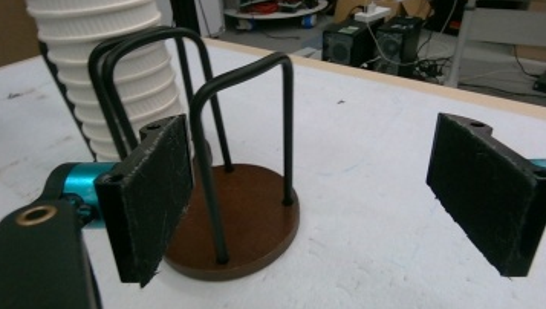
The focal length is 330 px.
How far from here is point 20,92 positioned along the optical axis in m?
0.476

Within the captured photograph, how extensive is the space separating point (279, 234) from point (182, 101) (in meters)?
0.255

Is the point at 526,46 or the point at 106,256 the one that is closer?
the point at 106,256

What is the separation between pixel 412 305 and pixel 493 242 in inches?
4.94

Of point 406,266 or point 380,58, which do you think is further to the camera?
point 380,58

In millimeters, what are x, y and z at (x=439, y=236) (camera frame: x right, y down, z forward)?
(115, 56, 225)

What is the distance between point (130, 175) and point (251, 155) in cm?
24.1

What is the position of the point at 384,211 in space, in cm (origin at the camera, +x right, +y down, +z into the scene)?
(8.3, 4.3, 24.6)

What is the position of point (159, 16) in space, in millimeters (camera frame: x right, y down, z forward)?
(-78, -96, 232)

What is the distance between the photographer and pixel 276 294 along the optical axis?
199 millimetres

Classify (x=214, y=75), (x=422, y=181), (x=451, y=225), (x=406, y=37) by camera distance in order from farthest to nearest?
(x=406, y=37)
(x=214, y=75)
(x=422, y=181)
(x=451, y=225)

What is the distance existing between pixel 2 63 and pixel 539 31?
2.516 metres

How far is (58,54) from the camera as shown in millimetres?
213

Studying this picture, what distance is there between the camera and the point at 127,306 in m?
0.200

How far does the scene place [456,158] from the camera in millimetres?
97

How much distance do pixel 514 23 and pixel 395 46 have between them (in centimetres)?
52.7

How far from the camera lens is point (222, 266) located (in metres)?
0.204

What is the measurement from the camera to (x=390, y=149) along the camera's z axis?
1.009 feet

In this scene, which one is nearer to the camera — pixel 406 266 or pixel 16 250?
pixel 16 250

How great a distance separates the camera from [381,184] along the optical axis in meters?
0.270

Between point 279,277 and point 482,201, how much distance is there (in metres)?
0.148

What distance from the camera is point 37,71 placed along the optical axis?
21.30 inches

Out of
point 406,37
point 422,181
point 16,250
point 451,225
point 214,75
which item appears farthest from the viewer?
point 406,37
